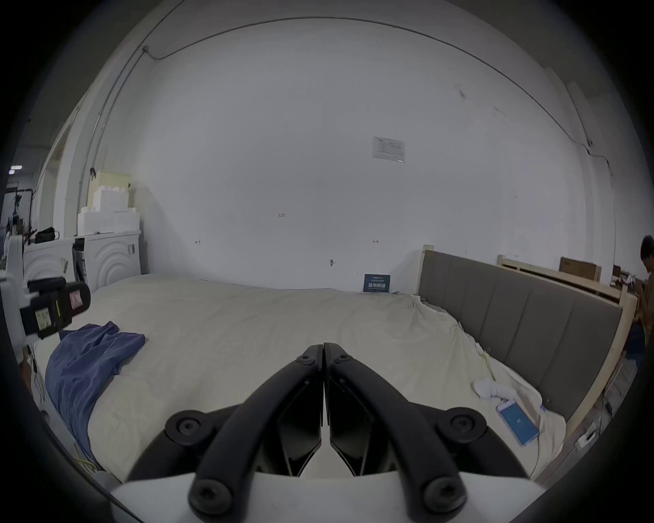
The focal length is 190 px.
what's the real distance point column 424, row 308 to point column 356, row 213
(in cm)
The distance is about 69.4 centimeters.
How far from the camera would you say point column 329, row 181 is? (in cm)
115.4 centimeters.
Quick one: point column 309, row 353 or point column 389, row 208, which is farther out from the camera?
Point column 389, row 208 is further away.
